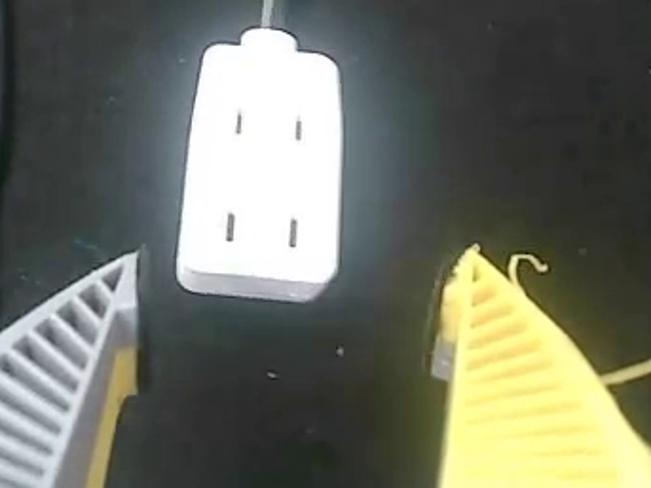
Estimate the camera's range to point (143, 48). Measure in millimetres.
196 mm or so.
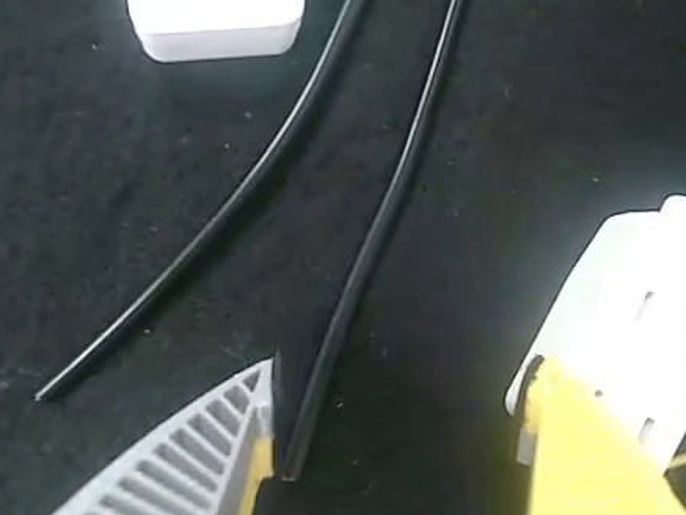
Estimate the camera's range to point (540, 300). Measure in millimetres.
155 mm or so.
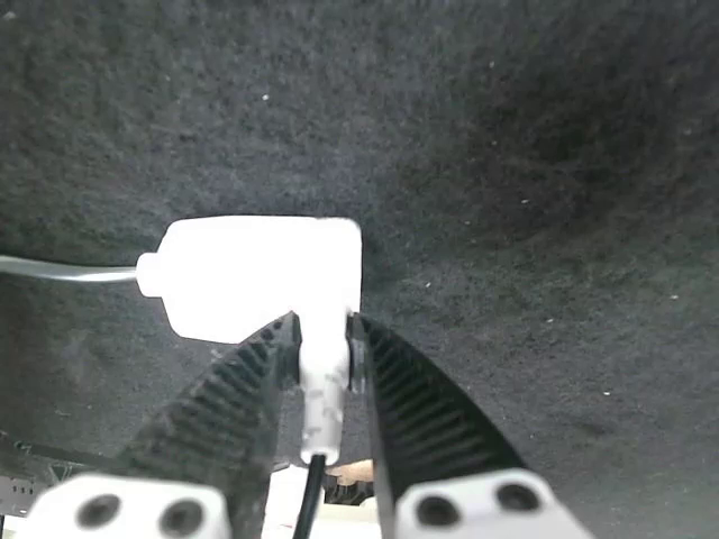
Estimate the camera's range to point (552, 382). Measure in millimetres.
168 mm or so.
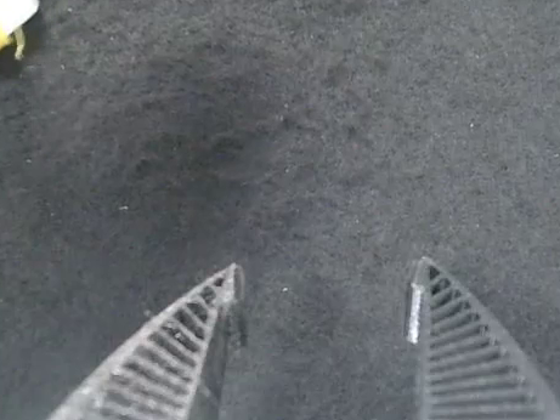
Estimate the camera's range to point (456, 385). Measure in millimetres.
93 mm or so.
